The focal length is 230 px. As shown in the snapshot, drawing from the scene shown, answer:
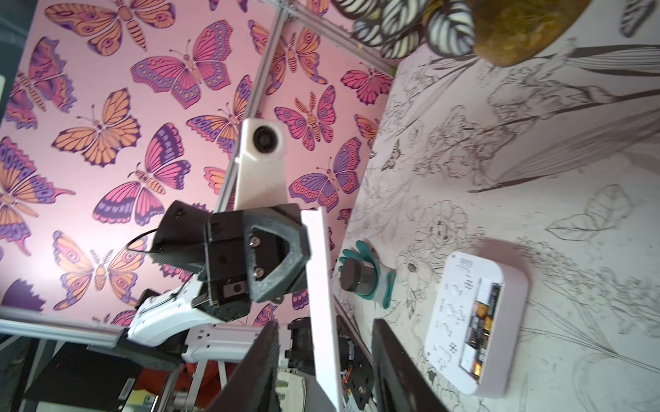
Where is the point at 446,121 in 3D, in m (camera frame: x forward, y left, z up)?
(0.460, -0.242, 0.149)

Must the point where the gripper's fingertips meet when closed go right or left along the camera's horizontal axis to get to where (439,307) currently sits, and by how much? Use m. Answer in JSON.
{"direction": "right", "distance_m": 0.149}

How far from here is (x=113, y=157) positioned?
0.644 meters

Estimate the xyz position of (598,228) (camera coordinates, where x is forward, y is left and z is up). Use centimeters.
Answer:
(22.0, -26.1, -2.4)

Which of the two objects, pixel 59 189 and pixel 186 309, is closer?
pixel 186 309

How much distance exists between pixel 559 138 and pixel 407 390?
1.146 feet

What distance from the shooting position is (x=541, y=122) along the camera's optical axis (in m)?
0.295

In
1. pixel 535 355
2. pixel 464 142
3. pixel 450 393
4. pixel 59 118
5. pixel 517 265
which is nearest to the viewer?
pixel 535 355

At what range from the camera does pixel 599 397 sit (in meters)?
0.192

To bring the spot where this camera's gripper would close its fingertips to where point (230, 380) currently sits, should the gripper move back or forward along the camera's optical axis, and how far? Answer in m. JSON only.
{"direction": "back", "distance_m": 0.030}

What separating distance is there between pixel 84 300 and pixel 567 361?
102.2cm

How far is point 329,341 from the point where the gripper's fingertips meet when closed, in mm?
38

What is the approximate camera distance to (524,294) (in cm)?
24.8

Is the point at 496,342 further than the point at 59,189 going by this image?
No

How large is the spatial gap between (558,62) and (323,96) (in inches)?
23.14

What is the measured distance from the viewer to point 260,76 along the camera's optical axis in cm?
69.4

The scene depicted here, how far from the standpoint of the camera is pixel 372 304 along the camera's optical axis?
510 mm

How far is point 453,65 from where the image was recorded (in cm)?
48.7

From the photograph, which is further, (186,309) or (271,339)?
(186,309)

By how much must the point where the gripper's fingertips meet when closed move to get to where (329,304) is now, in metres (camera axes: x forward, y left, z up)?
(0.030, -0.002, -0.001)

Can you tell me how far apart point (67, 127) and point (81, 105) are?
0.216ft

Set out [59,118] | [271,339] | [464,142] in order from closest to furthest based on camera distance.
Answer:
[271,339] → [464,142] → [59,118]

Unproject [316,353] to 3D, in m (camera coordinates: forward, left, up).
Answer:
(0.138, 0.004, -0.084)

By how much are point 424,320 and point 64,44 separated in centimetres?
102.1

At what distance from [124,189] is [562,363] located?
0.921 m

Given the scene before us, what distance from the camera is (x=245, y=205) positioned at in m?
0.204

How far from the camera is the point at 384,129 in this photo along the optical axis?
0.703 metres
